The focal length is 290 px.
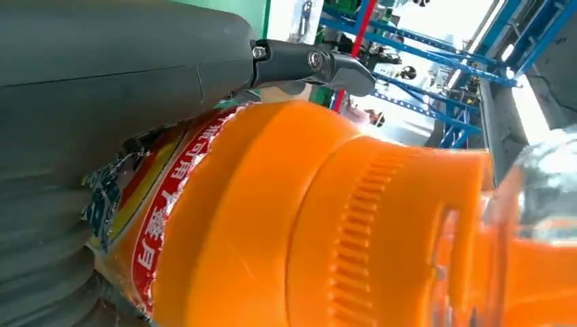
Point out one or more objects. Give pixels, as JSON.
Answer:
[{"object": "bottle", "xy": [353, 218]}]

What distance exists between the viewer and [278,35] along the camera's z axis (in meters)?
0.917

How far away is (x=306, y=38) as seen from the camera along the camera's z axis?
1.215 m
